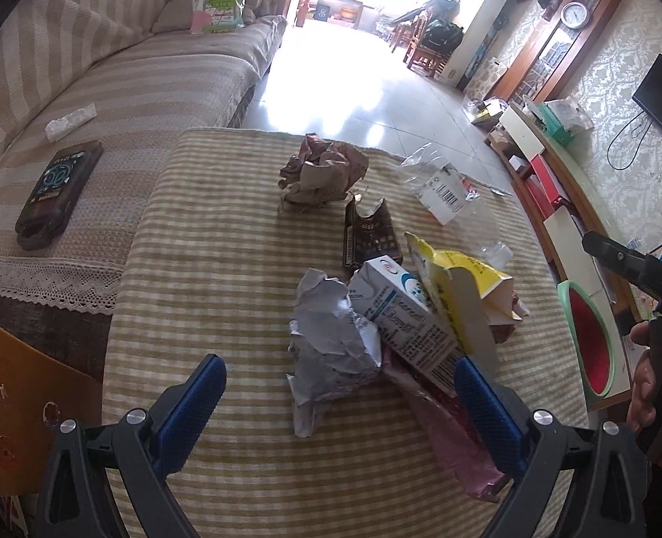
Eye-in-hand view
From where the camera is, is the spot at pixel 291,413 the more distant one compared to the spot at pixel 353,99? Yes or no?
No.
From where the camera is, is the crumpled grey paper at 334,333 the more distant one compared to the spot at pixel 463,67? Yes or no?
No.
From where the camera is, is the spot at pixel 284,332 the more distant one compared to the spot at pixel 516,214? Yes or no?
No.
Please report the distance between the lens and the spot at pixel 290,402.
Somewhere near 17.8 cm.
